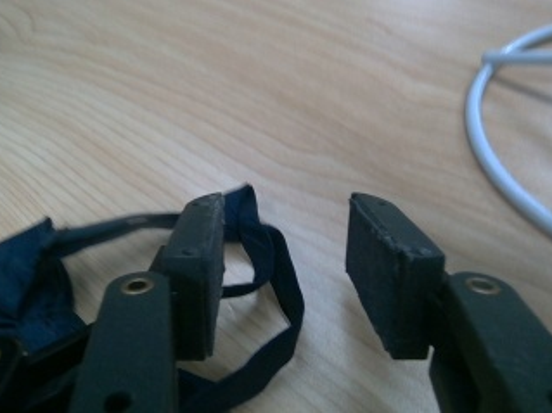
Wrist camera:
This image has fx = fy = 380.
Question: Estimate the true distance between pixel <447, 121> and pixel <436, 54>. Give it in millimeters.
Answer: About 46mm

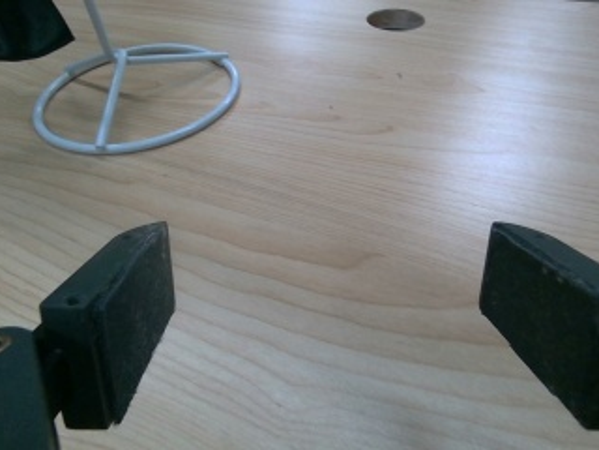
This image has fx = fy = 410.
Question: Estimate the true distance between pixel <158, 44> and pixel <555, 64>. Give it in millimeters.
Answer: About 305mm

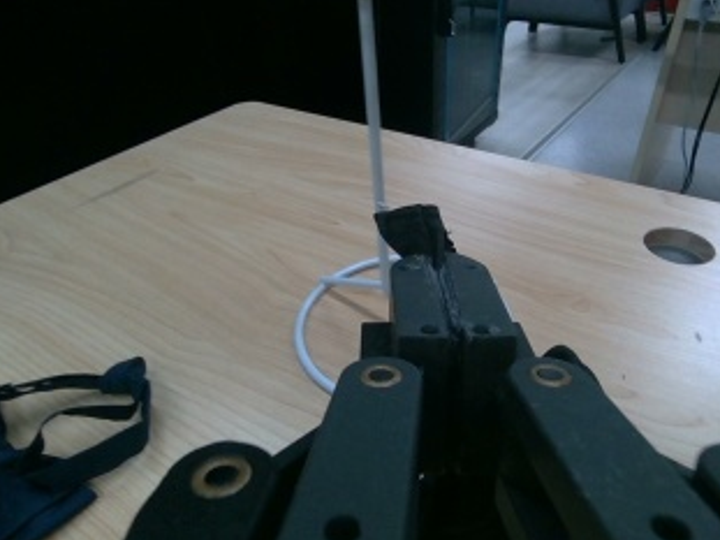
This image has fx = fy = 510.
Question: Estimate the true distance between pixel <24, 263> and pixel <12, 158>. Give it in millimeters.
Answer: About 829mm

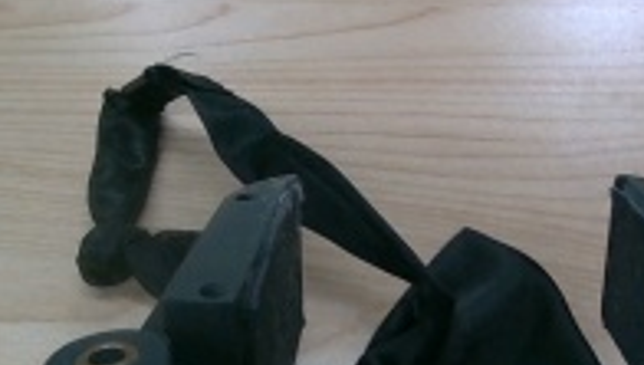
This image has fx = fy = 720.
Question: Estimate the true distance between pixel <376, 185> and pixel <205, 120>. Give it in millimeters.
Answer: About 47mm

